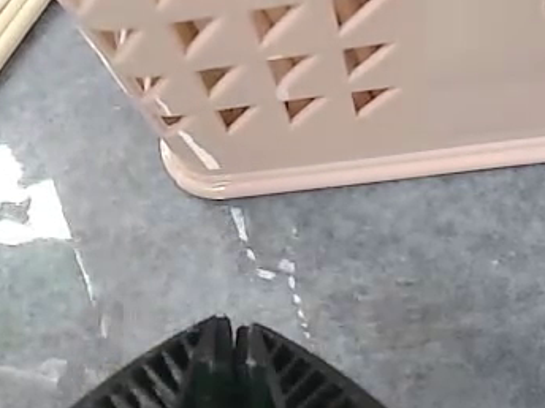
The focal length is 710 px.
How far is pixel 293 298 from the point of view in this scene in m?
0.18

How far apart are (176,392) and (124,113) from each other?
0.13 meters

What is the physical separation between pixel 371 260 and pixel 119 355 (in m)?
0.07

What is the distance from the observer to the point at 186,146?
18.1 centimetres

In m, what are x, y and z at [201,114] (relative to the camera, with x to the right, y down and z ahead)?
(-0.016, -0.020, 0.165)

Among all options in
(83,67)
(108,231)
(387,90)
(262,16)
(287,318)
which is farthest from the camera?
(83,67)

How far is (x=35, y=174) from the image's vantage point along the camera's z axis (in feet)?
0.71

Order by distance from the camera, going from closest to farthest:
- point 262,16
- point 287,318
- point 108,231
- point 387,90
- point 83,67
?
point 262,16, point 387,90, point 287,318, point 108,231, point 83,67

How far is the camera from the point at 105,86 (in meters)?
0.23

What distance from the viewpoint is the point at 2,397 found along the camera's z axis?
0.19 metres

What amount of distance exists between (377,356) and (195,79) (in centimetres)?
7.8

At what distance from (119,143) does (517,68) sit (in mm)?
118

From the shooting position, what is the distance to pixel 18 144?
0.22m

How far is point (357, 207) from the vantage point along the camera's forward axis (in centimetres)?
19.0

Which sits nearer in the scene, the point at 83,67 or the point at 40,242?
the point at 40,242

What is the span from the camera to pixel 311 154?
0.18 m

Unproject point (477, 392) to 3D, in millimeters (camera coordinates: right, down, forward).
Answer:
(47, 44, 162)

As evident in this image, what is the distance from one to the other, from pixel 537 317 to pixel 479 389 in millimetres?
23

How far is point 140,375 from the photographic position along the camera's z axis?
0.11m

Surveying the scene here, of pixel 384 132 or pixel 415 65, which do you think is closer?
pixel 415 65

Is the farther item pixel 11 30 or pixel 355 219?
pixel 11 30

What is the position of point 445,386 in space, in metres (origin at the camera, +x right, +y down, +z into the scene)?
(0.040, 0.043, 0.165)

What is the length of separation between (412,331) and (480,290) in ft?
0.06
